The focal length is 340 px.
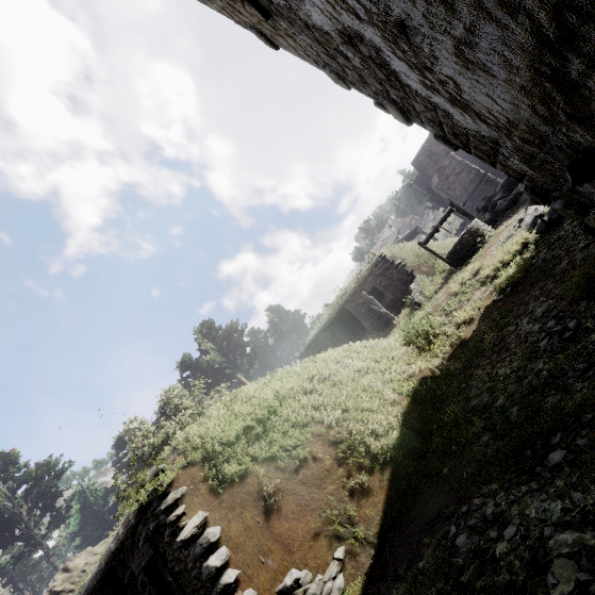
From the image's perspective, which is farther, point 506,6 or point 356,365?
point 356,365

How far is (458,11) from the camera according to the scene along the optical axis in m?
1.88

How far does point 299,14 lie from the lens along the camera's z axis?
379 centimetres

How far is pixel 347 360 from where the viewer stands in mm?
8600

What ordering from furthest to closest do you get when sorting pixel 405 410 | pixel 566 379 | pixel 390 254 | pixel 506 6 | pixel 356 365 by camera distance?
pixel 390 254, pixel 356 365, pixel 405 410, pixel 566 379, pixel 506 6

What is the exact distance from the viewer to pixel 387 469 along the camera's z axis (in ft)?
17.4

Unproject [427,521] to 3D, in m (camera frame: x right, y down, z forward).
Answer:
(1.62, 2.79, 4.05)

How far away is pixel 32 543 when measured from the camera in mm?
29072

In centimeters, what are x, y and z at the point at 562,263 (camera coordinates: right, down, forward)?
(518, -65, 648)

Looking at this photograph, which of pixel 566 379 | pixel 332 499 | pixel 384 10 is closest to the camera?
pixel 384 10

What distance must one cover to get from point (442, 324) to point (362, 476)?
580 centimetres

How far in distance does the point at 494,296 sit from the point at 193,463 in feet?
24.5

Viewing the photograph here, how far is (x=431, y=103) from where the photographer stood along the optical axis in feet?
12.9

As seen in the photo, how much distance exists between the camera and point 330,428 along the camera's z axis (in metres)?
6.16

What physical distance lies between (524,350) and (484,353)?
1295mm

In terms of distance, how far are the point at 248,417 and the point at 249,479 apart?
1.15 meters

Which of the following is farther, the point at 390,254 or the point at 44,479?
the point at 44,479

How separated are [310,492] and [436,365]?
3.95m

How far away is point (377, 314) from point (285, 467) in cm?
1348

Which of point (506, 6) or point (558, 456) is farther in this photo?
point (558, 456)

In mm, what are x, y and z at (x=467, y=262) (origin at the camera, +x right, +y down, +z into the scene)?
(6566, -1312, 12919)

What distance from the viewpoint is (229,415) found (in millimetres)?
6562

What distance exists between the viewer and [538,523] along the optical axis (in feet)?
8.71
